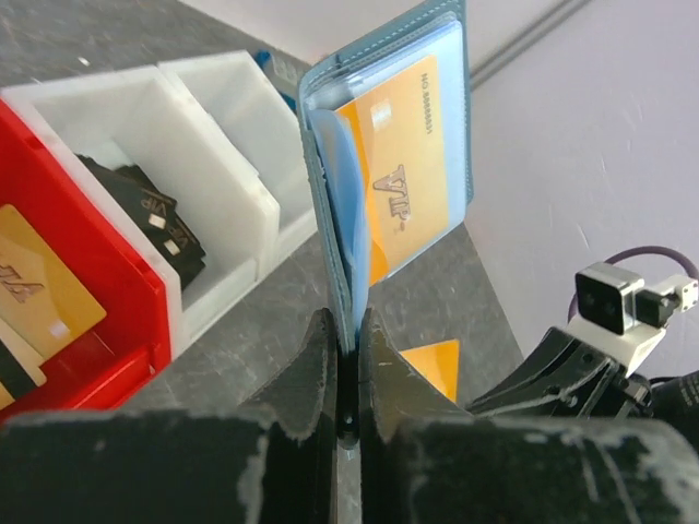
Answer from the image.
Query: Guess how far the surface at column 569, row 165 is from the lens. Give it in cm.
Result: Estimated at 79.2 centimeters.
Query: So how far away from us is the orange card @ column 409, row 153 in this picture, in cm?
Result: Roughly 17.1 centimeters from the viewpoint.
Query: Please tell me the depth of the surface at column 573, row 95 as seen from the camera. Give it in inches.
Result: The camera is 31.1 inches from the surface at column 573, row 95.
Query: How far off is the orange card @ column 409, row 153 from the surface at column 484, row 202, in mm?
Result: Straight line: 762 millimeters.
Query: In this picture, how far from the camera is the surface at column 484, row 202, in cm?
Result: 89.2 centimeters.
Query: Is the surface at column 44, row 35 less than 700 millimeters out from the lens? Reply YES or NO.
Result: YES
